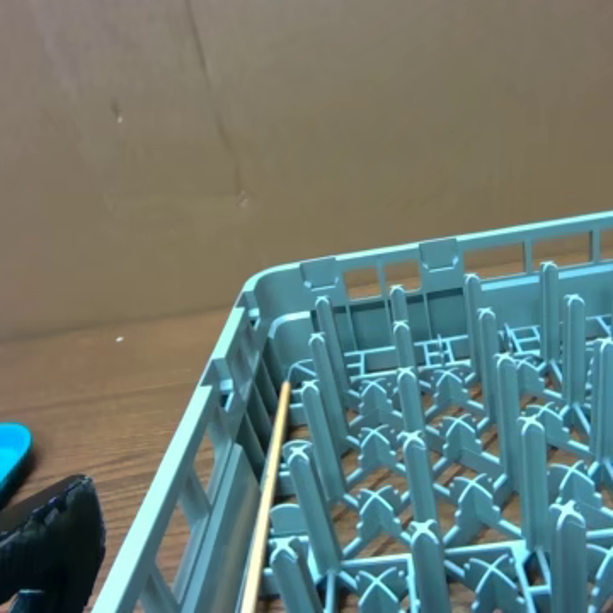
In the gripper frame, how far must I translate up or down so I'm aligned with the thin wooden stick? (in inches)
Down: 7in
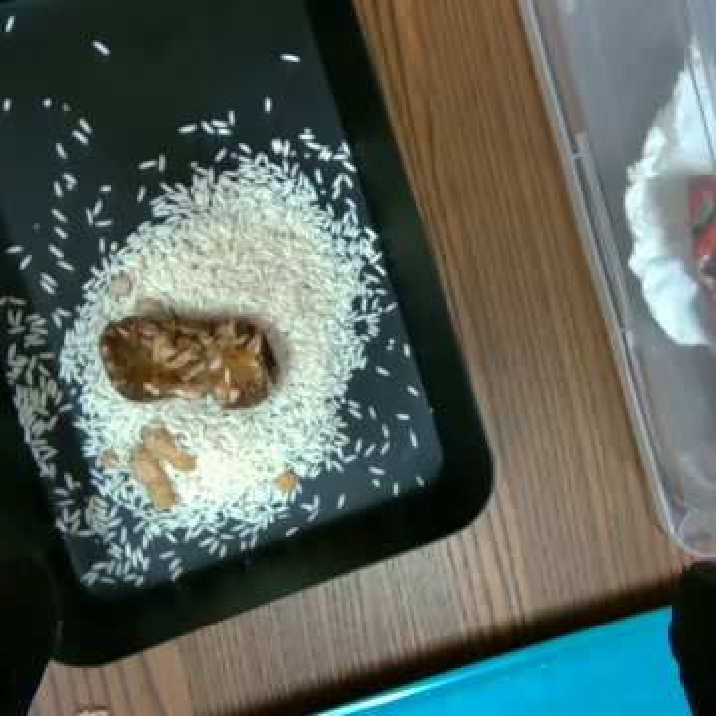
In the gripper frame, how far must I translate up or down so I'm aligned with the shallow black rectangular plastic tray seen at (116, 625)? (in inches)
Down: 6in
